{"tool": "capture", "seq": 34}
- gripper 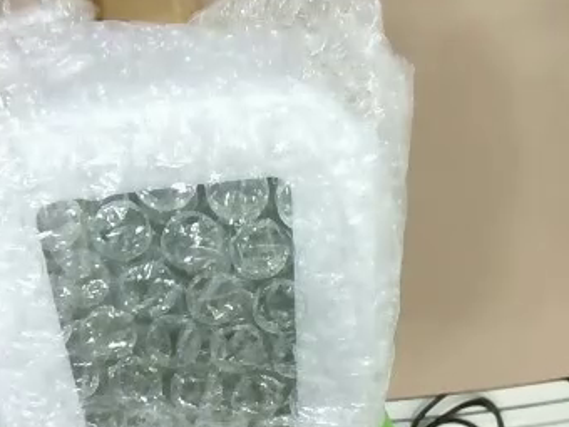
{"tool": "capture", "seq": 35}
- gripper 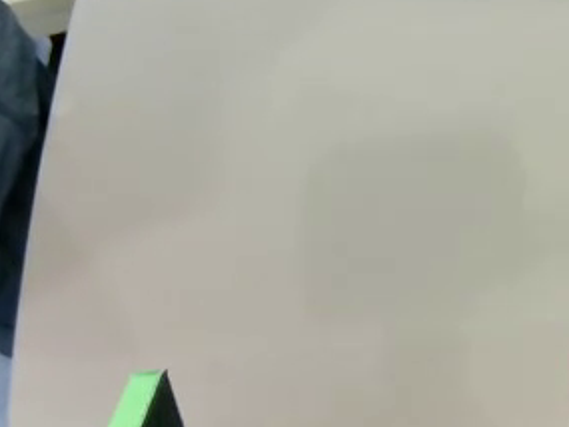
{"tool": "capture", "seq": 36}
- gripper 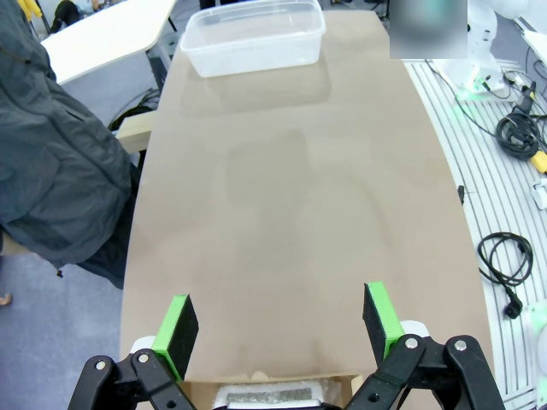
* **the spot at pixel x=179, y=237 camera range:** 51.5 cm
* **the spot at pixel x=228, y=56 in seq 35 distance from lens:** 58.4 cm
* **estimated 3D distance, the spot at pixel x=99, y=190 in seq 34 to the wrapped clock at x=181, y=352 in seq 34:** 3.1 cm
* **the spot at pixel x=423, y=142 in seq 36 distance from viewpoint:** 54.7 cm
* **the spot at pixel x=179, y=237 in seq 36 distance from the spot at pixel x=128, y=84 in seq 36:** 230.1 cm
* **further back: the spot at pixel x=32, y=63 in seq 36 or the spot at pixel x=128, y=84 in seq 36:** The spot at pixel x=128, y=84 in seq 36
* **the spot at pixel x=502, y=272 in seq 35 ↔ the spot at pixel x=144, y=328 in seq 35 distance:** 24.9 cm
